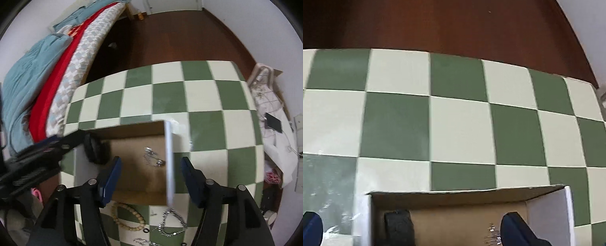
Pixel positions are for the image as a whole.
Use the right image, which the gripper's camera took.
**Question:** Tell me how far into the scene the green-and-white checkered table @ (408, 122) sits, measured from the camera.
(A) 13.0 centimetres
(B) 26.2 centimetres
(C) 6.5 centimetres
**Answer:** B

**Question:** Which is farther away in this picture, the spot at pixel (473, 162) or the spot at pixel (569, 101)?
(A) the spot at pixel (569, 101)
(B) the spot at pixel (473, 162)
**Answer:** A

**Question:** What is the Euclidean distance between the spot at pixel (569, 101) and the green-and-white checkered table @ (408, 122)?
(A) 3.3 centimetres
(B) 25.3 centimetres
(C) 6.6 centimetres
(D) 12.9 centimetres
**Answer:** B

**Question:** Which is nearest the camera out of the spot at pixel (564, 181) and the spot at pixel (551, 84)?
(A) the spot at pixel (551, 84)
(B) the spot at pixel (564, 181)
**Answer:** B

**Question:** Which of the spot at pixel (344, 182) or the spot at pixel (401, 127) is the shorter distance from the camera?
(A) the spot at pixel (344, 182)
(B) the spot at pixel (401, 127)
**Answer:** A

